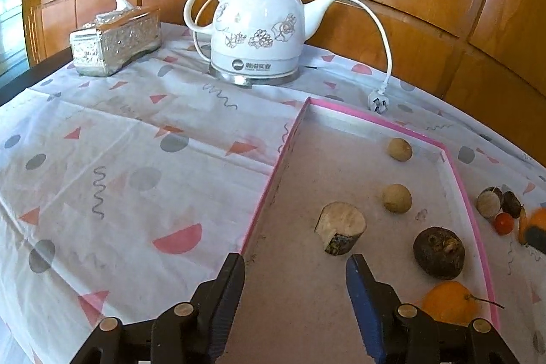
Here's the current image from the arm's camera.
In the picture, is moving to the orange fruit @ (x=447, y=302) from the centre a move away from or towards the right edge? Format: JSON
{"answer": "towards"}
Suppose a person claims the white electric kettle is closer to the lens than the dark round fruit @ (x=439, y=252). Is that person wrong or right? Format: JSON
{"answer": "wrong"}
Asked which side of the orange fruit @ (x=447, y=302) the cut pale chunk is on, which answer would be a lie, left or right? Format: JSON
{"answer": "right"}
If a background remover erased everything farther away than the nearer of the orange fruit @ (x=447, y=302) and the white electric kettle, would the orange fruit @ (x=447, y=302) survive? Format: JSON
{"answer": "yes"}
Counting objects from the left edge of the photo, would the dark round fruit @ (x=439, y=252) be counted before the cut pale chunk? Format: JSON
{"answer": "no"}
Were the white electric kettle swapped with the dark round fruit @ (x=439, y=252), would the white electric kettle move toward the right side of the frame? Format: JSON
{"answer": "yes"}
